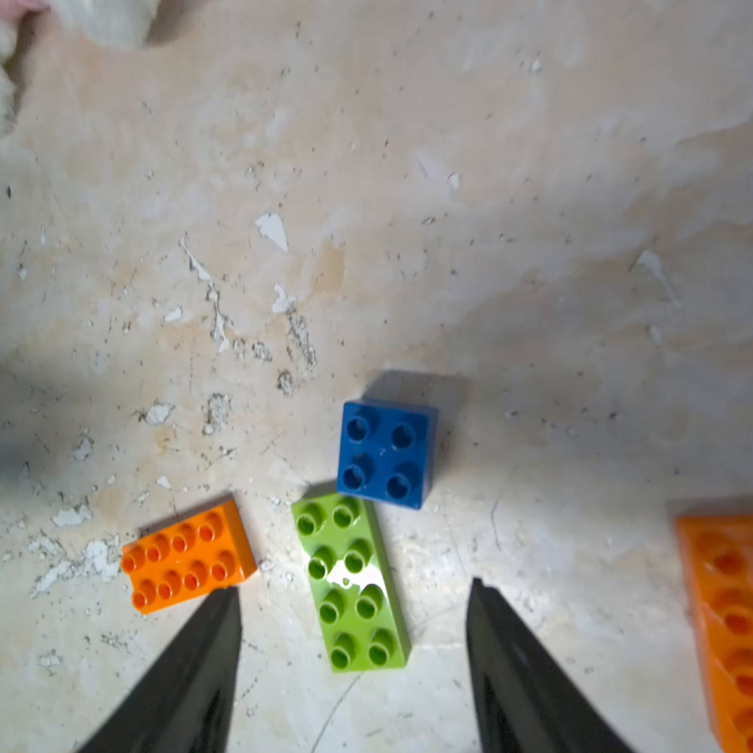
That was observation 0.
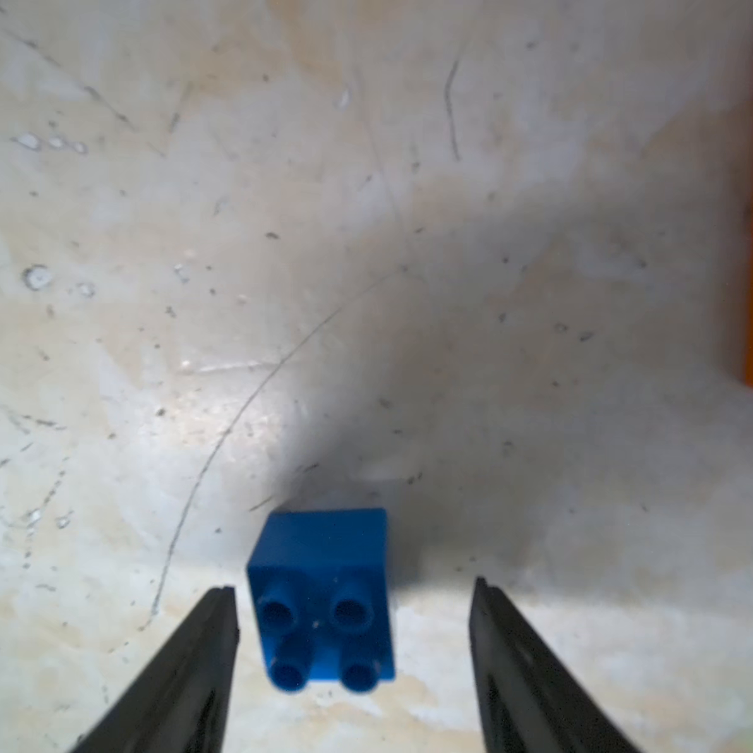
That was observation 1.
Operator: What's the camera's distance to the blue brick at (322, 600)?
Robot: Approximately 8.7 centimeters.
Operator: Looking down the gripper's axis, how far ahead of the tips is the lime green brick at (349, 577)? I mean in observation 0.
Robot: Approximately 5.2 centimeters.
